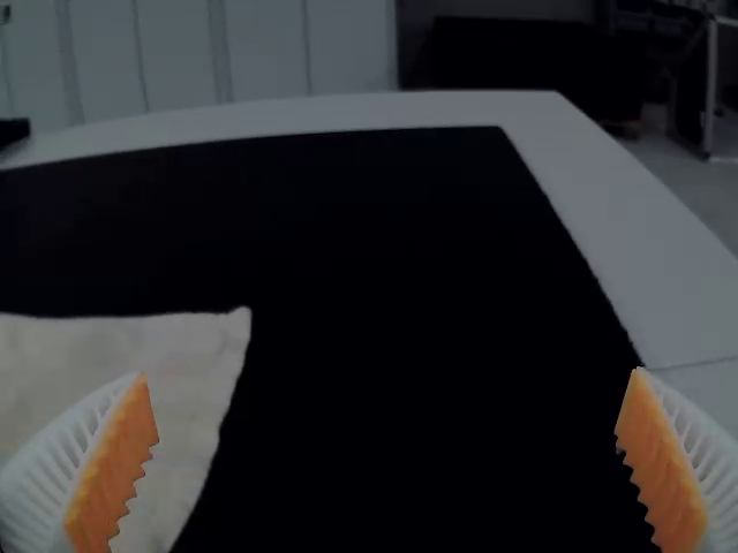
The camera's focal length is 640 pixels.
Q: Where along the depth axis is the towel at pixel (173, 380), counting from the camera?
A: about 40.8 cm
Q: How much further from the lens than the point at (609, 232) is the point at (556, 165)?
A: about 16.4 cm
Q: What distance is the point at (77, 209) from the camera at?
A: about 68.1 cm
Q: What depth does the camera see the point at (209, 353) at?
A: about 43.5 cm
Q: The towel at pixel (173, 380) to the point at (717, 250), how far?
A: about 52.9 cm
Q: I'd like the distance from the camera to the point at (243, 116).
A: about 100.3 cm
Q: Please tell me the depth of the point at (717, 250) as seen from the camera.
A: about 57.5 cm
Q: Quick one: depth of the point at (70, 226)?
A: about 64.0 cm
